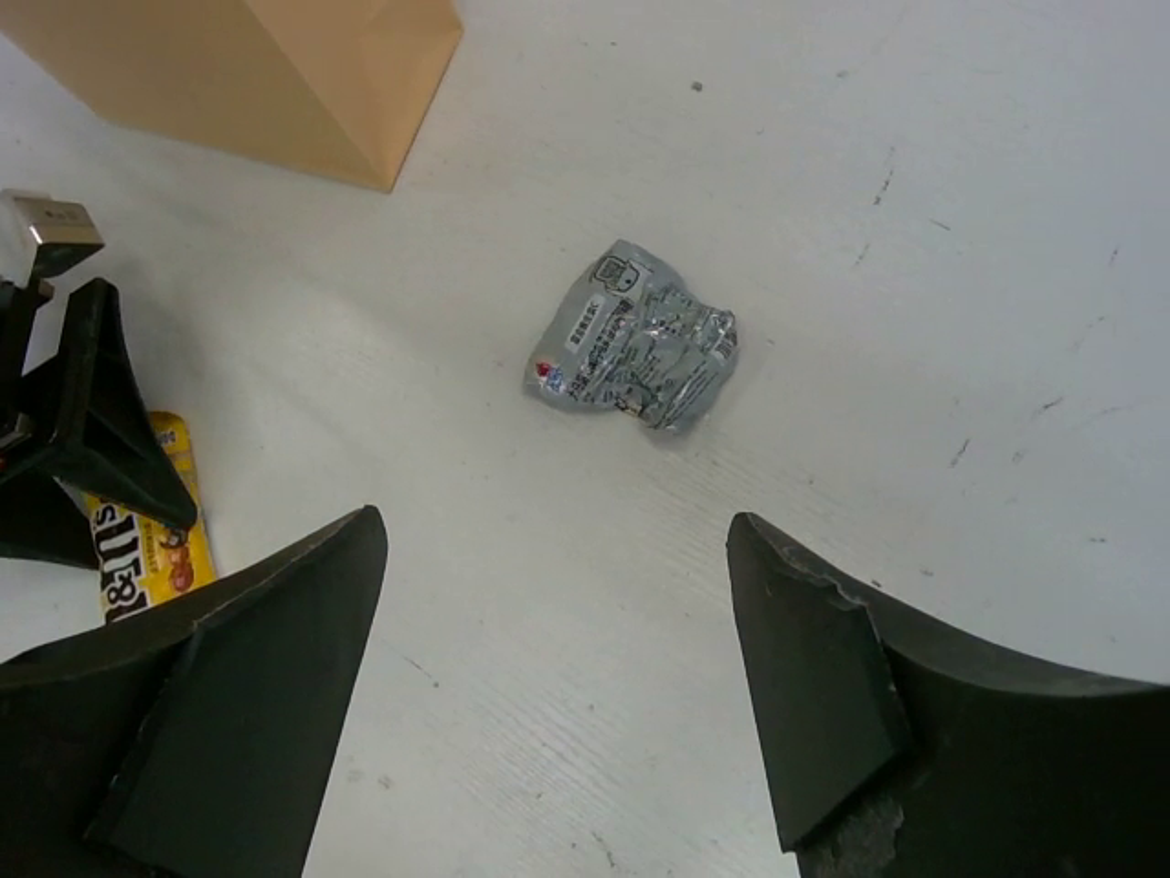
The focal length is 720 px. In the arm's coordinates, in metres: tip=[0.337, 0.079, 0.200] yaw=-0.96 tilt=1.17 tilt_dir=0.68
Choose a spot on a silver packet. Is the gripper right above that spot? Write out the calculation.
Silver packet: pixel (631, 346)
Spot straight below the gripper: (632, 596)
Gap right in the picture: about 0.001 m
Gap up in the picture: about 0.111 m
Picture right, in the arm's axes = (cos(yaw), sin(yaw)) = (cos(-0.96), sin(-0.96)) = (0.574, -0.819)
Picture up, in the arm's axes = (-sin(yaw), cos(yaw)) = (0.819, 0.574)
Move = gap right * picture right + gap up * picture up = 0.001 * (0.574, -0.819) + 0.111 * (0.819, 0.574) = (0.091, 0.063) m
Target = tip + move = (0.337, 0.079) + (0.091, 0.063) = (0.428, 0.142) m
Length of the move = sqrt(0.091^2 + 0.063^2) = 0.111 m
Lined up (within 0.02 m)? 0.111 >= 0.02, so no
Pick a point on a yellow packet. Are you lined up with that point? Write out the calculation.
Yellow packet: pixel (152, 562)
Spot straight below the gripper: (632, 596)
Gap right in the picture: about -0.232 m
Gap up in the picture: about 0.015 m
Picture right, in the arm's axes = (cos(yaw), sin(yaw)) = (cos(-0.96), sin(-0.96)) = (0.574, -0.819)
Picture up, in the arm's axes = (-sin(yaw), cos(yaw)) = (0.819, 0.574)
Move = gap right * picture right + gap up * picture up = -0.232 * (0.574, -0.819) + 0.015 * (0.819, 0.574) = (-0.121, 0.199) m
Target = tip + move = (0.337, 0.079) + (-0.121, 0.199) = (0.216, 0.278) m
Length of the move = sqrt((-0.121)^2 + 0.199^2) = 0.233 m
Lined up (within 0.02 m)? 0.233 >= 0.02, so no
